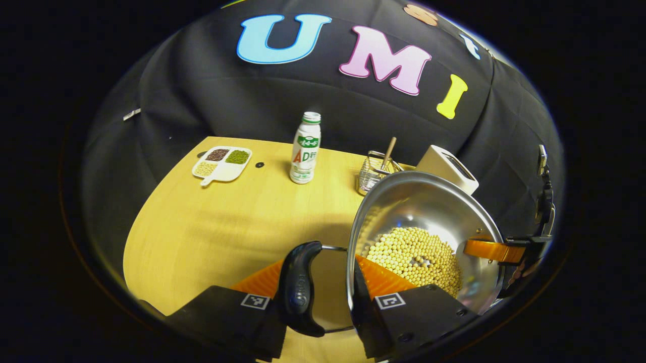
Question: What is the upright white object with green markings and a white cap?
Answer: It is a bottle.

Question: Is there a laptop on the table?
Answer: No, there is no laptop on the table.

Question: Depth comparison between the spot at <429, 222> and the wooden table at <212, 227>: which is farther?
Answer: the wooden table

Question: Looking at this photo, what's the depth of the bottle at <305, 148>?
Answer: 35.4 centimeters

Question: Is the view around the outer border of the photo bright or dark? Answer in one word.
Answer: Dark

